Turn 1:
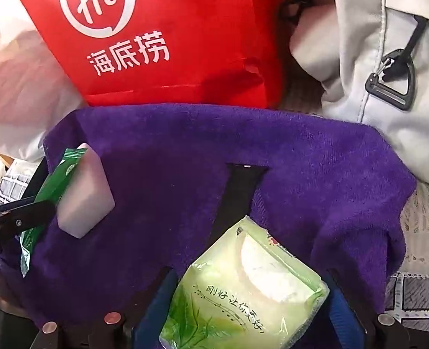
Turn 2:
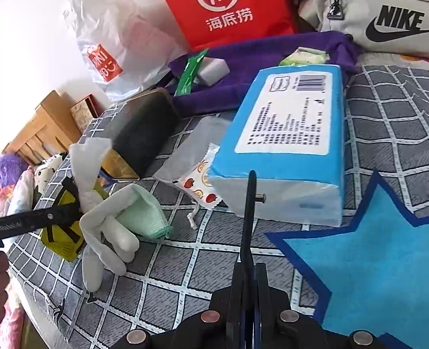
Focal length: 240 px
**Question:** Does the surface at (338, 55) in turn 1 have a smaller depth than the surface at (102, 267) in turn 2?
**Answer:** Yes

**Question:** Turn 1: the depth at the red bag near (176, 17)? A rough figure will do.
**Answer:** 132 millimeters

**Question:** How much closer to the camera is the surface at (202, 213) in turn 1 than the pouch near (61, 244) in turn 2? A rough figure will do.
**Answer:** 53 millimeters

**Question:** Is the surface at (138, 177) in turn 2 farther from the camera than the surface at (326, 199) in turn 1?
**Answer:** Yes

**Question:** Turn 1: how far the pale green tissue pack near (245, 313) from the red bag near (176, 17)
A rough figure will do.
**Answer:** 176 millimeters

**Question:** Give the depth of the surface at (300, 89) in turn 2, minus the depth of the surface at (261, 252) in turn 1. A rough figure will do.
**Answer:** 85 millimeters

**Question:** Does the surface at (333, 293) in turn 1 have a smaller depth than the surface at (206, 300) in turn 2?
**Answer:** Yes

